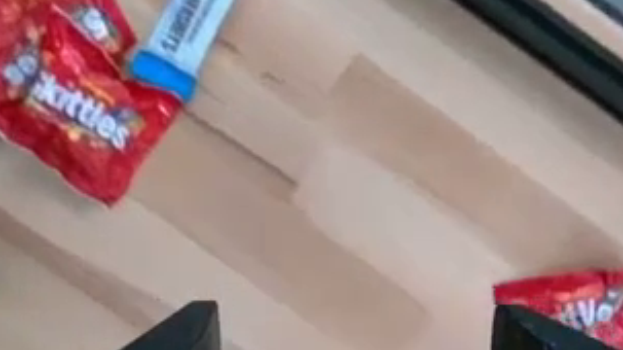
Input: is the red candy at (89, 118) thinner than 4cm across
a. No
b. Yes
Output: a. No
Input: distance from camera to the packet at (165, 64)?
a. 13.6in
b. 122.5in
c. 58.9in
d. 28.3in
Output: a. 13.6in
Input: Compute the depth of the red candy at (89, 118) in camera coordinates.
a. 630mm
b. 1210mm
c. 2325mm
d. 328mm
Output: d. 328mm
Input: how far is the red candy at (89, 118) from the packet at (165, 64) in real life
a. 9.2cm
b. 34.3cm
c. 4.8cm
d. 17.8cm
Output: c. 4.8cm
